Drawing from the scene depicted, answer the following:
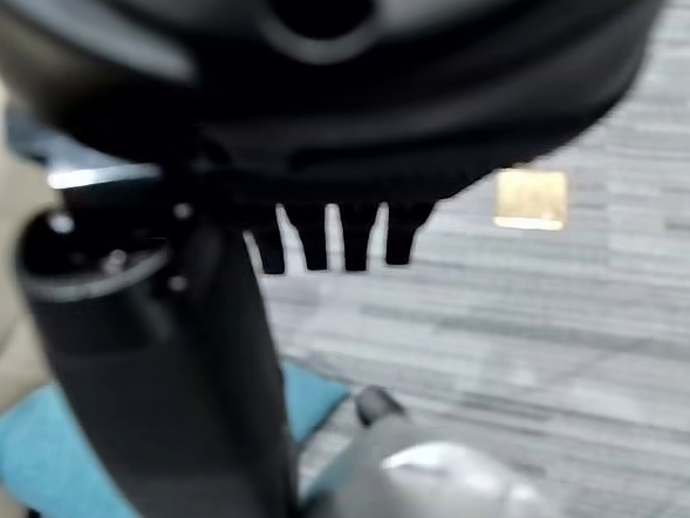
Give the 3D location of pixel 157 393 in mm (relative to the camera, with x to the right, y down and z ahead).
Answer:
(-37, 26, 69)

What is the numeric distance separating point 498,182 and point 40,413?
82.6 cm

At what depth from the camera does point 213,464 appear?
3.15 inches

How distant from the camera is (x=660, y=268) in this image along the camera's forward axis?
0.547 meters

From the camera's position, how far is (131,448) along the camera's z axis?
0.075 meters

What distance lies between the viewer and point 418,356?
58.5 cm

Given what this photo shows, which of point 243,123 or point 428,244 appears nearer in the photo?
point 243,123

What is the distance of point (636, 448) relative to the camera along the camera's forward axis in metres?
0.473

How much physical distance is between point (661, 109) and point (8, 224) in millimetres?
1066

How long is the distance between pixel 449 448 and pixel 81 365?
0.117 metres

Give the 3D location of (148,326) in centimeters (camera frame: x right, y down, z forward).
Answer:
(-3.5, 1.2, 6.3)

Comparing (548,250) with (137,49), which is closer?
(137,49)

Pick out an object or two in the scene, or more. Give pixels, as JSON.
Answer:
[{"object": "blue cushion", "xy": [25, 456]}, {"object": "small tan square", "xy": [530, 199]}]

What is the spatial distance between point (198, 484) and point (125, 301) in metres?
0.051

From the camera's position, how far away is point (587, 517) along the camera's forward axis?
18.05 inches

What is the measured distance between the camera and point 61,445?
484 mm

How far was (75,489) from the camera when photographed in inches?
18.43

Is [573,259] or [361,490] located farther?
[573,259]
